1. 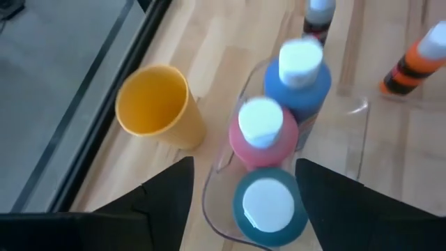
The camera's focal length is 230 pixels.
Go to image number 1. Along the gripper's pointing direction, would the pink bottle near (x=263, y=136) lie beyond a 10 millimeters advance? Yep.
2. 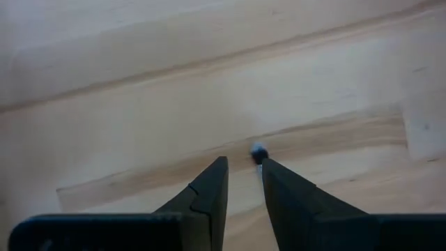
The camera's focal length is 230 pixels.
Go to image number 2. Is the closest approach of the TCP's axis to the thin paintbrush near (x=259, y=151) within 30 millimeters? Yep.
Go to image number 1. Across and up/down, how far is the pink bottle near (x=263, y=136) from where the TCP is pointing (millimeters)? right by 12 and up by 5
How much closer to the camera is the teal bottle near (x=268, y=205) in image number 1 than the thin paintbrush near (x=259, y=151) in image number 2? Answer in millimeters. 30
